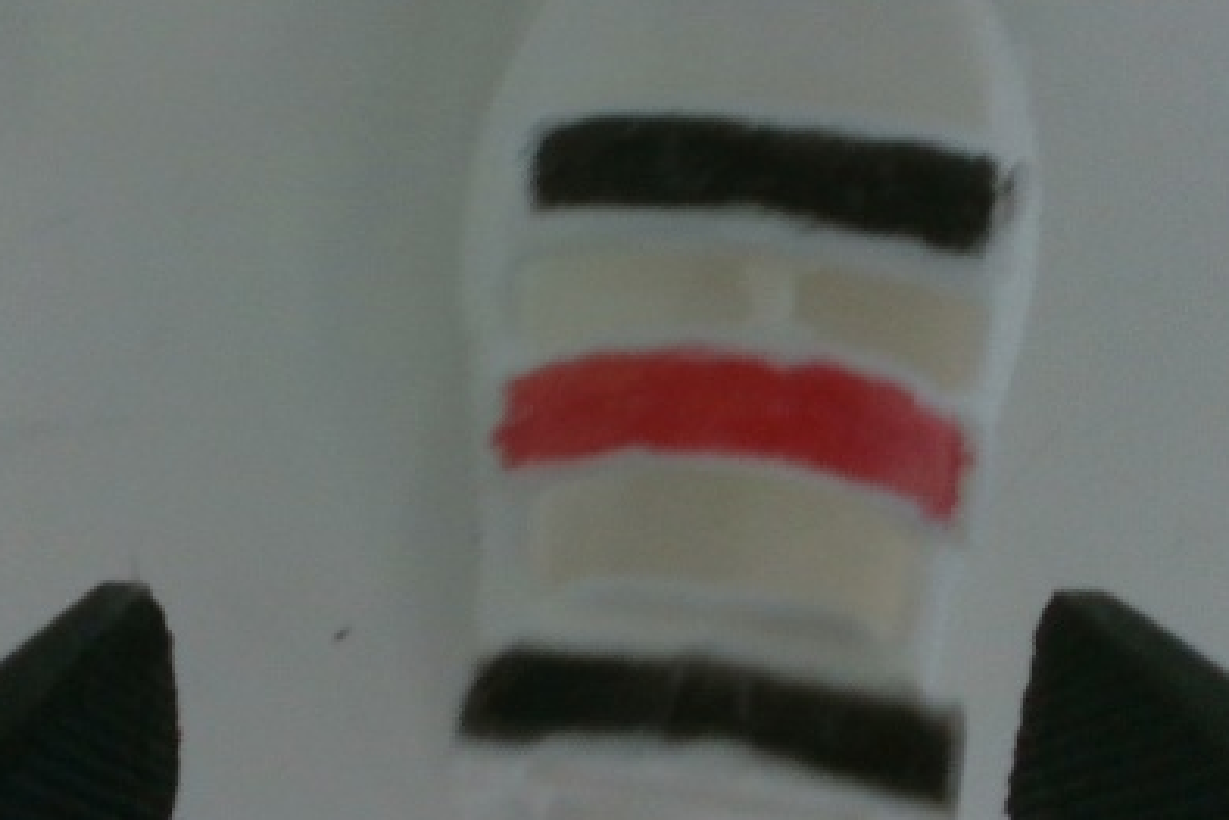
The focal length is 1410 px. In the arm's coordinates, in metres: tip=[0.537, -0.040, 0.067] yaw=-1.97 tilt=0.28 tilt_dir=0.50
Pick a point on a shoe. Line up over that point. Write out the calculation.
Shoe: at (743, 410)
Going straight down, the gripper lands at: (593, 691)
Error right in the image ≈ 0.011 m
Error up in the image ≈ 0.022 m
Image right, in the arm's axes = (cos(yaw), sin(yaw)) = (cos(-1.97), sin(-1.97)) = (-0.389, -0.921)
Image up, in the arm's axes = (-sin(yaw), cos(yaw)) = (0.921, -0.389)
Move = error right · image right + error up · image up = 0.011 · (-0.389, -0.921) + 0.022 · (0.921, -0.389) = (0.016, -0.019) m
New position = tip + move = (0.537, -0.040) + (0.016, -0.019) = (0.553, -0.059) m
Distance to move = √(0.016² + (-0.019)²) = 0.025 m
Lined up to begin with (within 0.02 m)? 0.025 ≥ 0.02, so no
